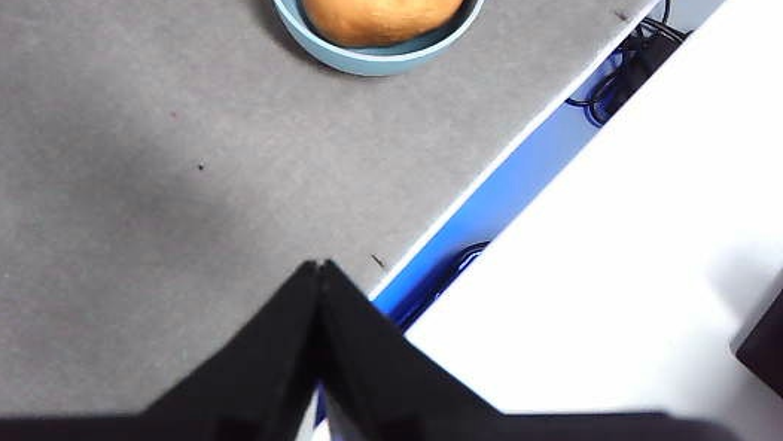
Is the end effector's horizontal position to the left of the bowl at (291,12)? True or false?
False

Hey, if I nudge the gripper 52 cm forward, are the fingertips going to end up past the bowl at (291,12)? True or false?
True

